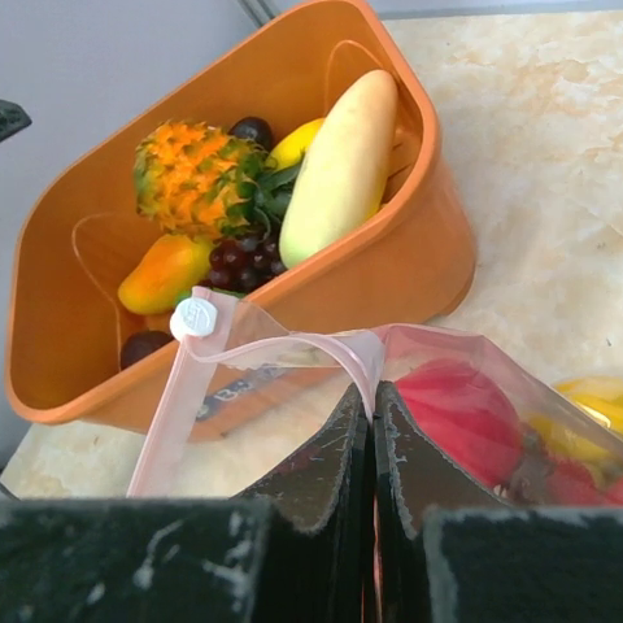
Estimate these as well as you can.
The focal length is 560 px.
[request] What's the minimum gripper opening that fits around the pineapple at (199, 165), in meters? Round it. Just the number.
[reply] 0.10
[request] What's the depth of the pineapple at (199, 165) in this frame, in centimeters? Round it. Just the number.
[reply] 45
